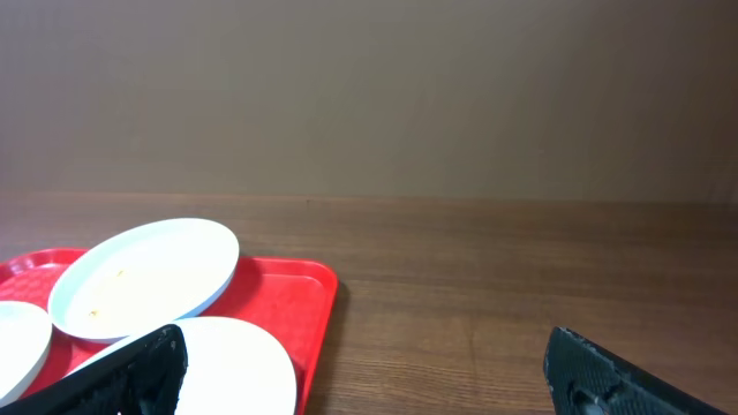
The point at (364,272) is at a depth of 43.5 centimeters.
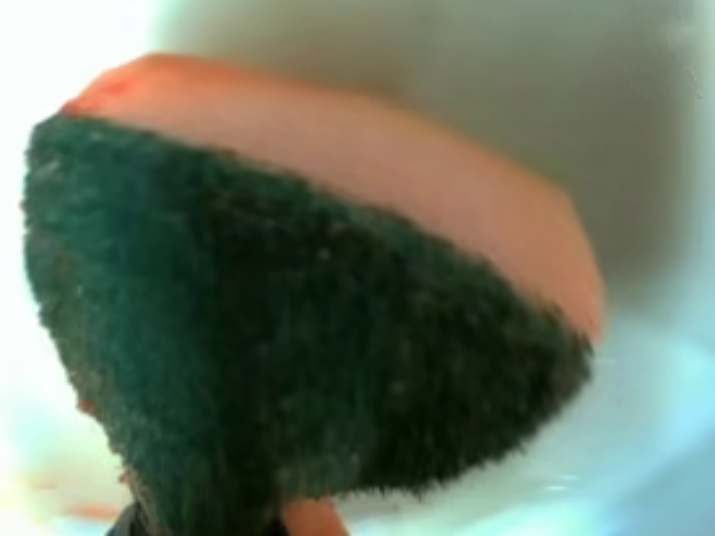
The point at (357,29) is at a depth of 9.8 centimeters.
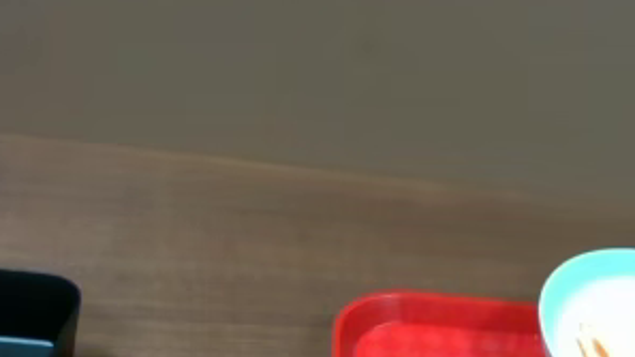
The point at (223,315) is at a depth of 40.9 centimeters.
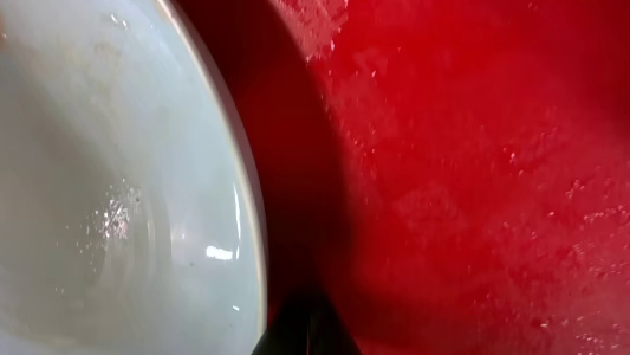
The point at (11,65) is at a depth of 9.9 centimeters.
